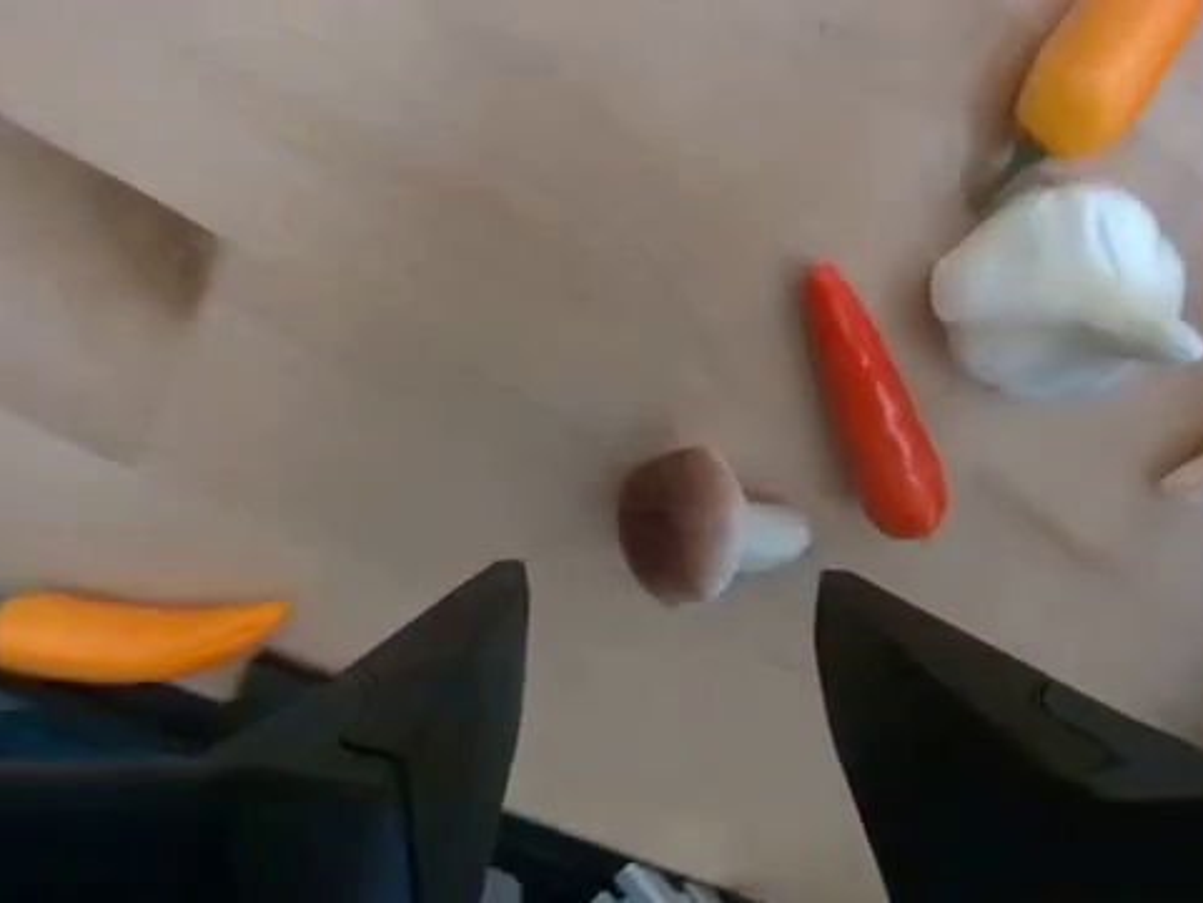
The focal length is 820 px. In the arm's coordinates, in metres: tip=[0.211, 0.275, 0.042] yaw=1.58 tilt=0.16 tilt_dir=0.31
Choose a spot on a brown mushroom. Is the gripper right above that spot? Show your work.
Brown mushroom: at (680, 525)
Going straight down, the gripper lands at: (657, 474)
Error right in the image ~ 0.003 m
Error up in the image ~ -0.005 m
Image right, in the arm's axes = (cos(yaw), sin(yaw)) = (cos(1.58), sin(1.58)) = (-0.009, 1.000)
Image up, in the arm's axes = (-sin(yaw), cos(yaw)) = (-1.000, -0.009)
Move = error right * image right + error up * image up = 0.003 * (-0.009, 1.000) + (-0.005) * (-1.000, -0.009) = (0.005, 0.003) m
New position = tip + move = (0.211, 0.275) + (0.005, 0.003) = (0.216, 0.278) m
Distance to move = sqrt(0.005**2 + 0.003**2) = 0.006 m
Lined up (within 0.02 m)? 0.006 < 0.02, so yes
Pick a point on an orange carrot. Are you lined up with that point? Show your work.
Orange carrot: at (1101, 61)
Going straight down, the gripper lands at: (657, 474)
Error right in the image ~ 0.062 m
Error up in the image ~ 0.063 m
Image right, in the arm's axes = (cos(yaw), sin(yaw)) = (cos(1.58), sin(1.58)) = (-0.009, 1.000)
Image up, in the arm's axes = (-sin(yaw), cos(yaw)) = (-1.000, -0.009)
Move = error right * image right + error up * image up = 0.062 * (-0.009, 1.000) + 0.063 * (-1.000, -0.009) = (-0.064, 0.061) m
New position = tip + move = (0.211, 0.275) + (-0.064, 0.061) = (0.147, 0.336) m
Distance to move = sqrt((-0.064)**2 + 0.061**2) = 0.088 m
Lined up (within 0.02 m)? 0.088 >= 0.02, so no
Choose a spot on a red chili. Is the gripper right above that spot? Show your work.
Red chili: at (870, 400)
Going straight down, the gripper lands at: (657, 474)
Error right in the image ~ 0.036 m
Error up in the image ~ 0.011 m
Image right, in the arm's axes = (cos(yaw), sin(yaw)) = (cos(1.58), sin(1.58)) = (-0.009, 1.000)
Image up, in the arm's axes = (-sin(yaw), cos(yaw)) = (-1.000, -0.009)
Move = error right * image right + error up * image up = 0.036 * (-0.009, 1.000) + 0.011 * (-1.000, -0.009) = (-0.011, 0.036) m
New position = tip + move = (0.211, 0.275) + (-0.011, 0.036) = (0.200, 0.311) m
Distance to move = sqrt((-0.011)**2 + 0.036**2) = 0.038 m
Lined up (within 0.02 m)? 0.038 >= 0.02, so no
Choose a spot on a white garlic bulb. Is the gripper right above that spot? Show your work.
White garlic bulb: at (1063, 287)
Going straight down, the gripper lands at: (657, 474)
Error right in the image ~ 0.060 m
Error up in the image ~ 0.032 m
Image right, in the arm's axes = (cos(yaw), sin(yaw)) = (cos(1.58), sin(1.58)) = (-0.009, 1.000)
Image up, in the arm's axes = (-sin(yaw), cos(yaw)) = (-1.000, -0.009)
Move = error right * image right + error up * image up = 0.060 * (-0.009, 1.000) + 0.032 * (-1.000, -0.009) = (-0.033, 0.060) m
New position = tip + move = (0.211, 0.275) + (-0.033, 0.060) = (0.178, 0.335) m
Distance to move = sqrt((-0.033)**2 + 0.060**2) = 0.068 m
Lined up (within 0.02 m)? 0.068 >= 0.02, so no
